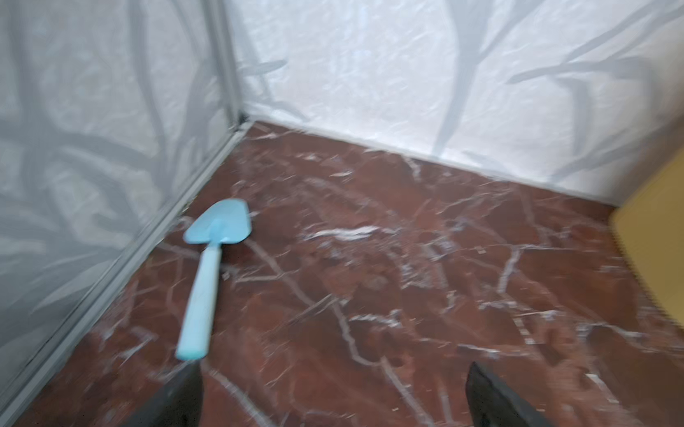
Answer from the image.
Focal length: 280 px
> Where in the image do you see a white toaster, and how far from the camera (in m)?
Not visible.
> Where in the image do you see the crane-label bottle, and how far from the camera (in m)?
Crane-label bottle not visible.
